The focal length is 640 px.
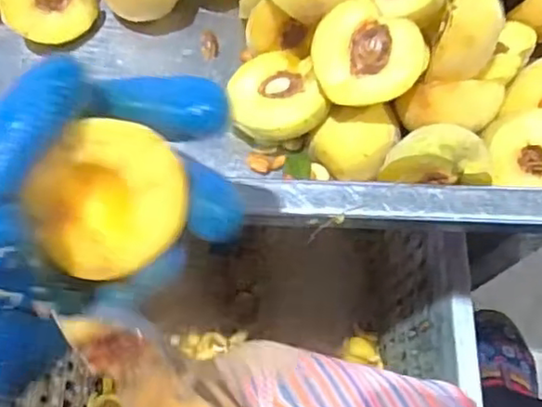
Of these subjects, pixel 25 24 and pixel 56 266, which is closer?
pixel 56 266

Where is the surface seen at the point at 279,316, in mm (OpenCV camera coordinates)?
(10, 129, 726)

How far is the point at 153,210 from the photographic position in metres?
0.229

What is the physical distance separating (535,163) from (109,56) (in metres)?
0.277

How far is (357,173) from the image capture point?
0.378 meters

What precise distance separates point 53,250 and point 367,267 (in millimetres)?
510

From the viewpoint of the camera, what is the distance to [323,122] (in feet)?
1.250

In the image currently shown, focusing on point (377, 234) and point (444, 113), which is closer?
point (444, 113)

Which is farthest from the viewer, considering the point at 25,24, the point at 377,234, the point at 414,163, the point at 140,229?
the point at 377,234

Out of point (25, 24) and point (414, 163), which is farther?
point (25, 24)

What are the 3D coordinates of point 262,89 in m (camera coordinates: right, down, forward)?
(-0.005, -0.067, 0.383)

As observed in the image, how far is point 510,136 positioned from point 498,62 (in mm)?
53

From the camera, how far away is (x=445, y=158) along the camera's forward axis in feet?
1.103

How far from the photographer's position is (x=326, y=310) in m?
0.714

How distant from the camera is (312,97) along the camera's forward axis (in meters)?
0.376

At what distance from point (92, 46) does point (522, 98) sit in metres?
0.274

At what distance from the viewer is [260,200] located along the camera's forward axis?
13.15 inches

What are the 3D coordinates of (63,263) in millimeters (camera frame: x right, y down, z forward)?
(-76, 22, 232)

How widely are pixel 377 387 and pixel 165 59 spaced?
282mm

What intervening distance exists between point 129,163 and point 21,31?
221 millimetres

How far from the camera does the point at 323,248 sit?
716 mm

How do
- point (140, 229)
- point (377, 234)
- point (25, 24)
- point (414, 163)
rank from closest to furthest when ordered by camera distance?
point (140, 229)
point (414, 163)
point (25, 24)
point (377, 234)

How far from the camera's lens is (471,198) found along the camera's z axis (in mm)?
343
